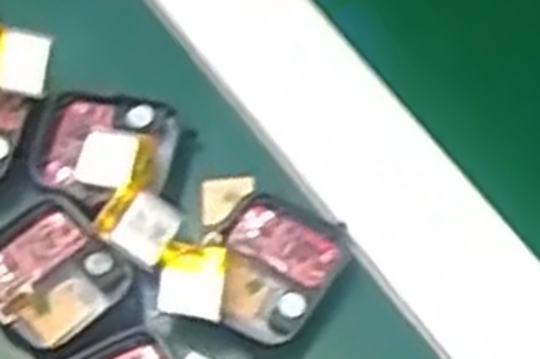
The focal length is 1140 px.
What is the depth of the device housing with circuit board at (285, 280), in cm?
33.1
